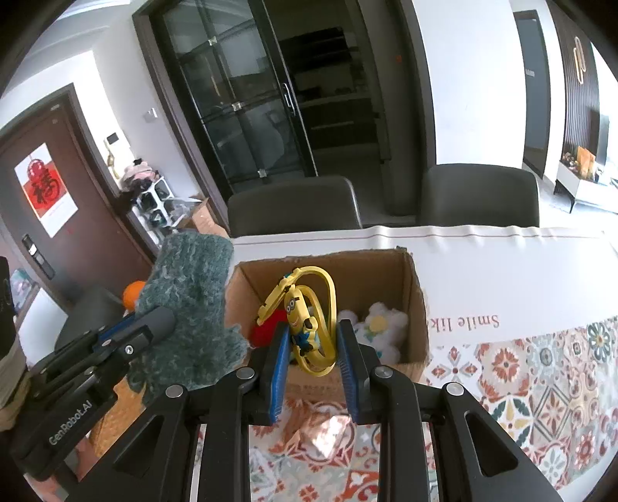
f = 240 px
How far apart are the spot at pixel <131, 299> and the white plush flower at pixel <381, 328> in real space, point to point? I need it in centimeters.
52.8
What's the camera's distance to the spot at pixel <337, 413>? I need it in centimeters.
29.1
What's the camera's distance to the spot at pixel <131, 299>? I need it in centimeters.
43.1
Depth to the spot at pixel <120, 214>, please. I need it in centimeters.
144.2
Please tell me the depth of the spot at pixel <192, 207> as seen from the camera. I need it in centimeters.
156.6
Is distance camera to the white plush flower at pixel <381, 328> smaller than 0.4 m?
Yes
